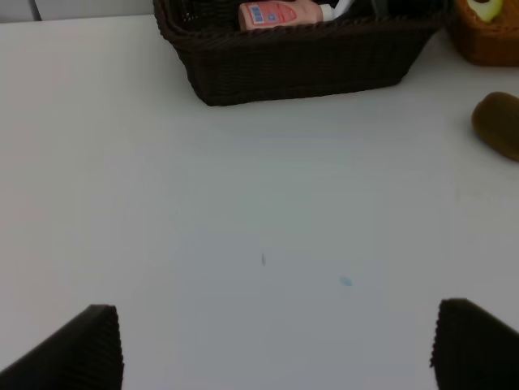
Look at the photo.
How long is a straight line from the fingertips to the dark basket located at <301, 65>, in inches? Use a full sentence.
From the end effector fingertips to the dark basket located at <301, 65> it is 16.6 in.

